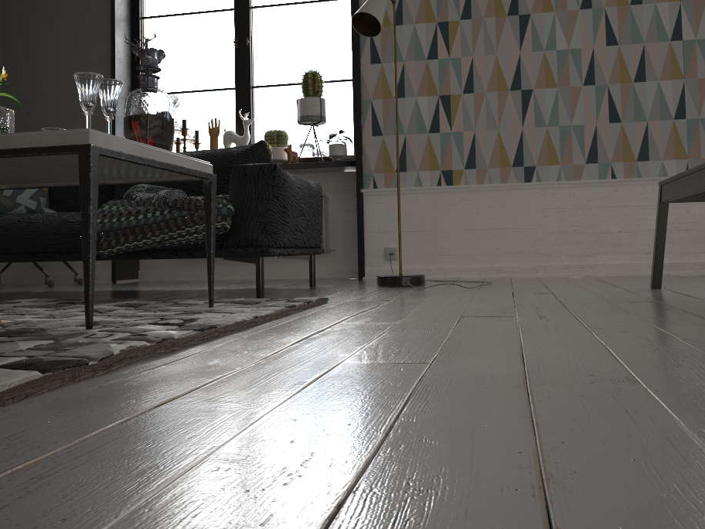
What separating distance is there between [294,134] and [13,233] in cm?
3439

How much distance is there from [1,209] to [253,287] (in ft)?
4.39

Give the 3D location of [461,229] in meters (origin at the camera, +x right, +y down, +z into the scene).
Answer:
(0.70, -0.23, 4.38)

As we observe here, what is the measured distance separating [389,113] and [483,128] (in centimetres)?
62

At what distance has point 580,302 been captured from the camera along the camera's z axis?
233 centimetres

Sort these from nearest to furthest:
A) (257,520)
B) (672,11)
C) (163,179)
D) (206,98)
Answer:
(257,520)
(163,179)
(672,11)
(206,98)

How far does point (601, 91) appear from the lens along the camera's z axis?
164 inches

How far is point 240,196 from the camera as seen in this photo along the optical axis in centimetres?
296

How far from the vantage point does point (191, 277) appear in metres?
5.09

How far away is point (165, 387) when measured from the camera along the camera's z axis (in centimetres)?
103

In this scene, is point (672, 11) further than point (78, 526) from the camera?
Yes

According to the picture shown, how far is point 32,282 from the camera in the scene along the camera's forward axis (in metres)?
5.05

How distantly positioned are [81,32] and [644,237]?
415 centimetres

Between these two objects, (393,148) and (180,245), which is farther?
(393,148)

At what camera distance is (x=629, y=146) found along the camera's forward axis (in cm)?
414

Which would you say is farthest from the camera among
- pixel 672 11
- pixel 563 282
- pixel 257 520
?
pixel 672 11

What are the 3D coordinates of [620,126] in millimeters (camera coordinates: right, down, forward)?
(1661, -854, 4150)

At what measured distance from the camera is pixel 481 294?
2851mm

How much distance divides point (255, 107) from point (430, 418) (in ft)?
124

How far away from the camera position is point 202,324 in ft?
5.58

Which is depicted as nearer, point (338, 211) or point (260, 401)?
point (260, 401)

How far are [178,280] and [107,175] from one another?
9.62 ft

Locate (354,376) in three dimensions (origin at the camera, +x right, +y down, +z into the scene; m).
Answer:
(0.00, 0.17, 1.09)
